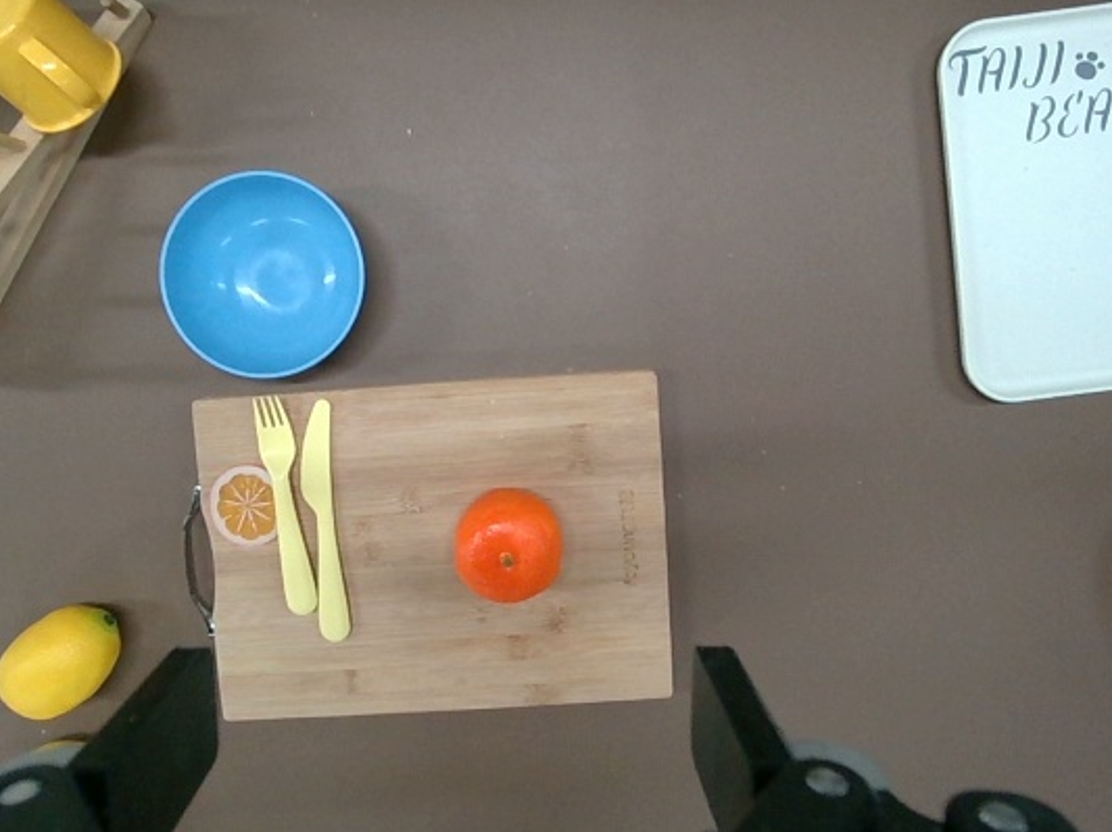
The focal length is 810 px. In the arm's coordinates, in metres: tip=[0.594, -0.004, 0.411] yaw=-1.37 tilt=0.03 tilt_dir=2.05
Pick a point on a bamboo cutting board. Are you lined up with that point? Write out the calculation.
Bamboo cutting board: at (439, 476)
Where the gripper would land: (512, 391)
Error right in the image ≈ -0.053 m
Error up in the image ≈ -0.060 m
Image right, in the arm's axes = (cos(yaw), sin(yaw)) = (cos(-1.37), sin(-1.37)) = (0.199, -0.980)
Image up, in the arm's axes = (-sin(yaw), cos(yaw)) = (0.980, 0.199)
Move = error right · image right + error up · image up = -0.053 · (0.199, -0.980) + (-0.060) · (0.980, 0.199) = (-0.069, 0.040) m
Target = tip + move = (0.594, -0.004) + (-0.069, 0.040) = (0.525, 0.036) m
Length of the move = √((-0.069)² + 0.040²) = 0.080 m
Lined up (within 0.02 m)? 0.080 ≥ 0.02, so no
